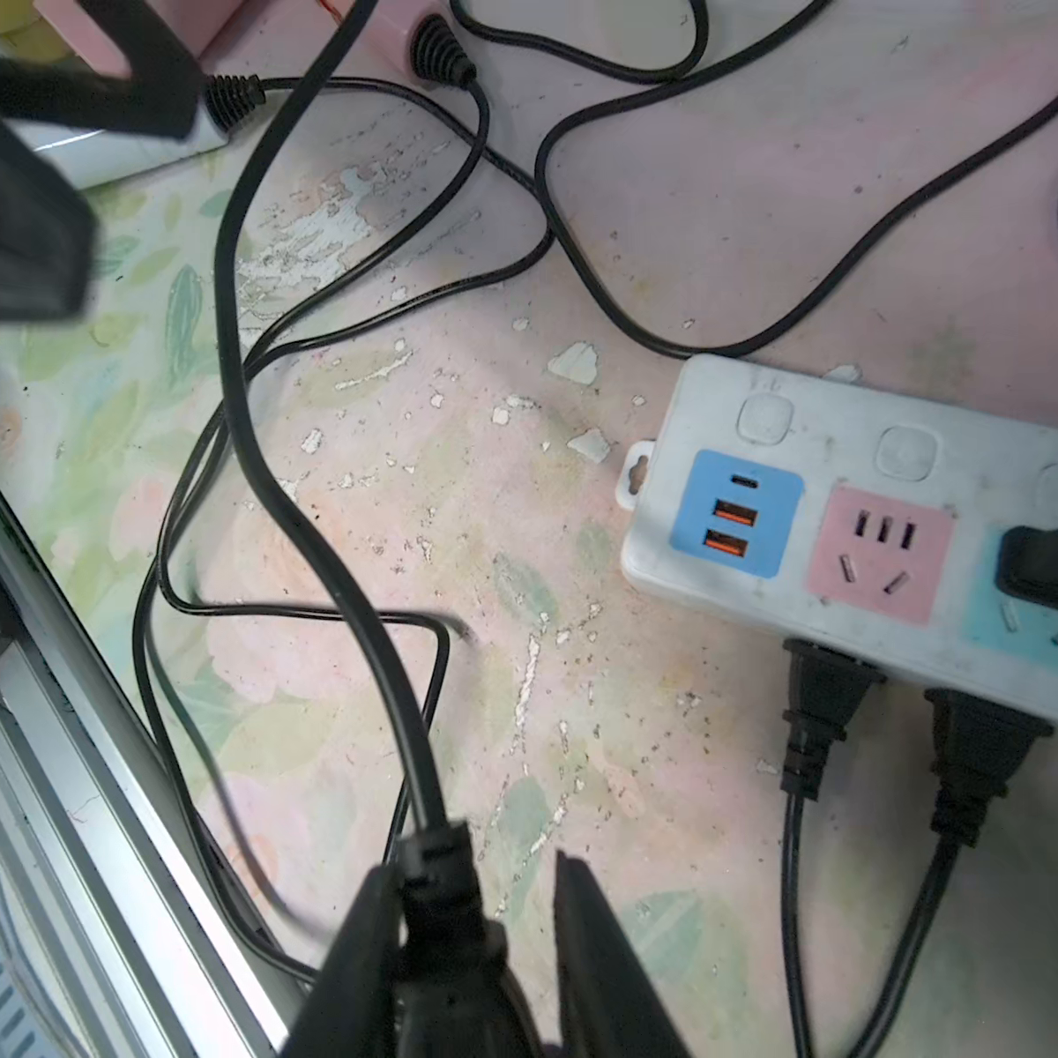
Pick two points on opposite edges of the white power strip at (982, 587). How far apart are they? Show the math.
Actual size: about 7.8 cm
Endpoints: (957, 688), (1025, 424)
Apparent size = sqrt((1025 - 957)^2 + (688 - 424)^2) = 273 px
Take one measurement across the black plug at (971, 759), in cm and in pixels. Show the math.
Actual size: about 4.0 cm
Endpoints: (944, 838), (992, 702)
Apparent size = sqrt((992 - 944)^2 + (838 - 702)^2) = 144 px
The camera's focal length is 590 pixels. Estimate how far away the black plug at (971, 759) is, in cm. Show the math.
Distance from the camera = focal length * actual size / apparent size = 590 * 4.0 / 144 = 16.4 cm
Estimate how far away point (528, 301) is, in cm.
26.5
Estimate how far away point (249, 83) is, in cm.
31.7
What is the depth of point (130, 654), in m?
0.288
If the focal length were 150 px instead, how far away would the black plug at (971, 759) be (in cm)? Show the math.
Distance from the camera = focal length * actual size / apparent size = 150 * 4.0 / 144 = 4.2 cm
